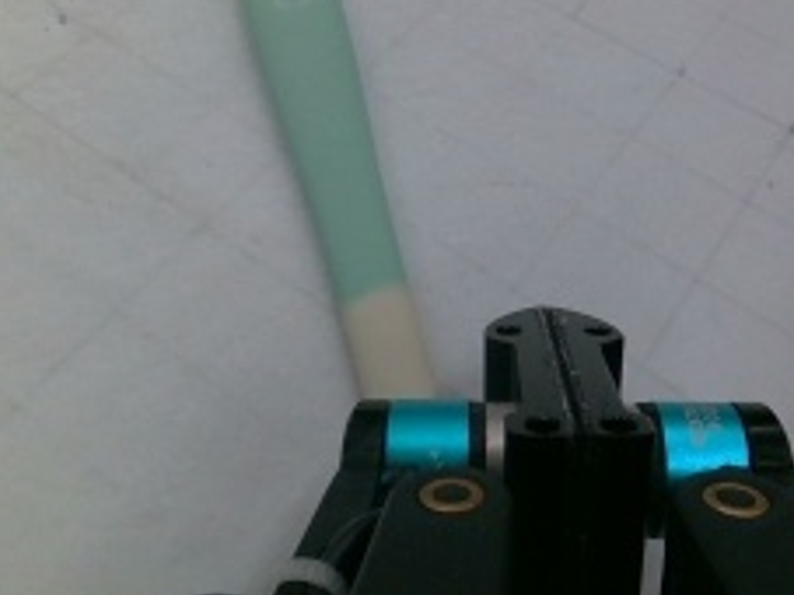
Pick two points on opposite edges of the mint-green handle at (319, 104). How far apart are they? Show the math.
Physical size ≈ 1.6 cm
Edges: (277, 116), (361, 93)
Size in pixels = √((361 − 277)² + (116 − 93)²) = 87 px
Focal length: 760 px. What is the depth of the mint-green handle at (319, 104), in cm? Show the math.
Distance from the camera = focal length × physical size / size in pixels = 760 × 1.6 / 87 = 14.0 cm
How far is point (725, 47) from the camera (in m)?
0.151
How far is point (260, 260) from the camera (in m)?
0.124
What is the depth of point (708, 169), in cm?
13.7
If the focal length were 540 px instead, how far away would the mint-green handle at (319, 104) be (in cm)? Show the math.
Distance from the camera = focal length × physical size / size in pixels = 540 × 1.6 / 87 = 9.9 cm
